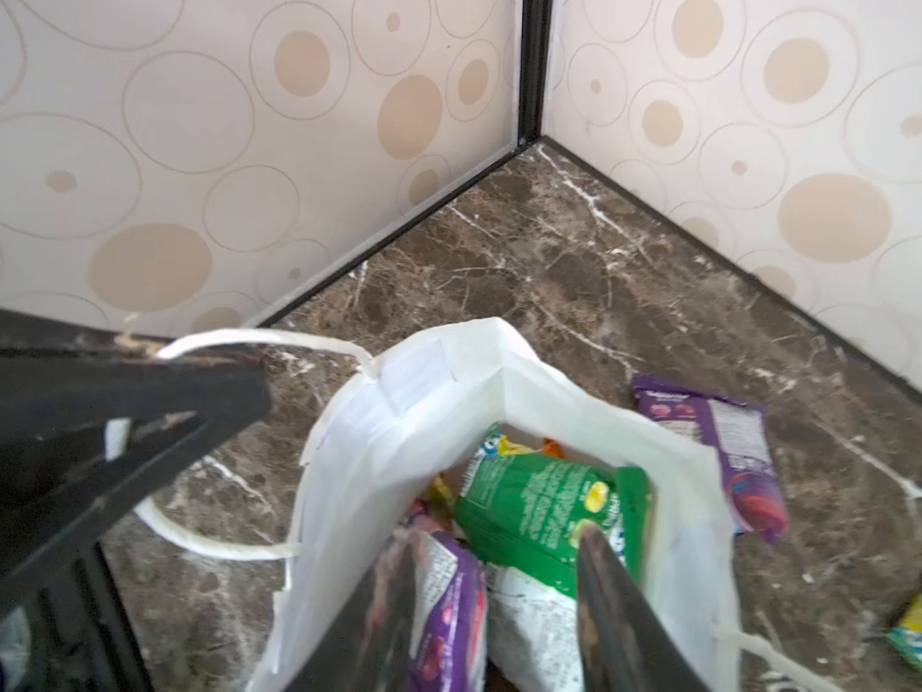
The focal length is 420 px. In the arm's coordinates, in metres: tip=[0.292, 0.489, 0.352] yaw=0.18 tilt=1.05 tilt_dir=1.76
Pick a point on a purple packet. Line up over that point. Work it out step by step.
Purple packet: pixel (455, 597)
Spot straight below the gripper: (499, 589)
Gap right in the image ≈ -0.020 m
Gap up in the image ≈ -0.005 m
Image right, in the arm's axes = (cos(yaw), sin(yaw)) = (cos(0.18), sin(0.18)) = (0.984, 0.179)
Image up, in the arm's axes = (-sin(yaw), cos(yaw)) = (-0.179, 0.984)
Move = gap right × image right + gap up × image up = -0.020 × (0.984, 0.179) + (-0.005) × (-0.179, 0.984) = (-0.019, -0.009) m
Goal = tip + move = (0.292, 0.489) + (-0.019, -0.009) = (0.273, 0.480) m
Length of the move = √((-0.019)² + (-0.009)²) = 0.021 m
Lined up already (within 0.02 m)? 0.021 ≥ 0.02, so no
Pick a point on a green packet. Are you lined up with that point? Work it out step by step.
Green packet: pixel (539, 506)
Spot straight below the gripper: (499, 589)
Gap right in the image ≈ 0.027 m
Gap up in the image ≈ 0.041 m
Image right, in the arm's axes = (cos(yaw), sin(yaw)) = (cos(0.18), sin(0.18)) = (0.984, 0.179)
Image up, in the arm's axes = (-sin(yaw), cos(yaw)) = (-0.179, 0.984)
Move = gap right × image right + gap up × image up = 0.027 × (0.984, 0.179) + 0.041 × (-0.179, 0.984) = (0.019, 0.045) m
Goal = tip + move = (0.292, 0.489) + (0.019, 0.045) = (0.311, 0.534) m
Length of the move = √(0.019² + 0.045²) = 0.049 m
Lined up (within 0.02 m)? 0.049 ≥ 0.02, so no
